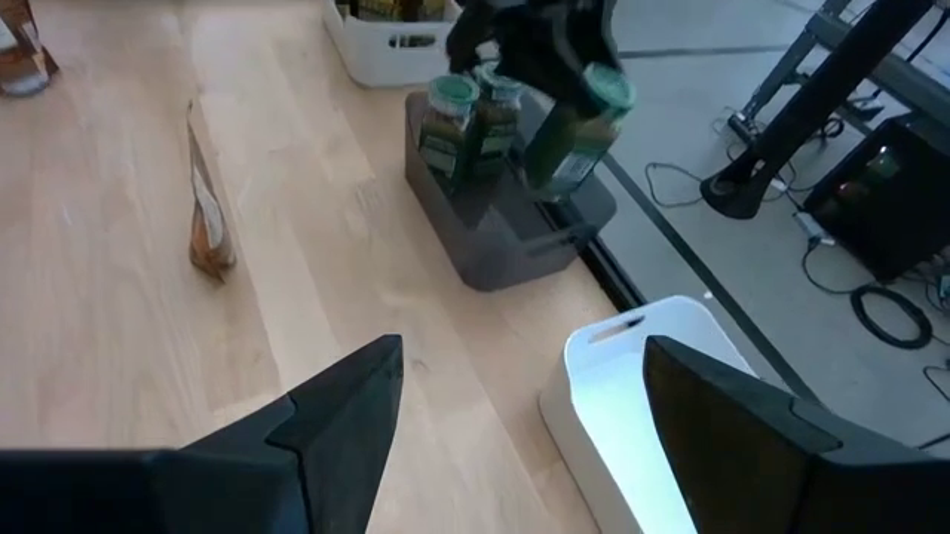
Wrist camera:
Q: In a frame centered on the green-lidded jar @ <572, 141> with image x pointing right, is the x coordinate of the brown packet @ <213, 258> negative or positive?
A: Negative.
Q: If the image is given a quarter turn counterclockwise, would the brown packet @ <213, 258> end up below or above the green-lidded jar @ <572, 141>?
A: Below.
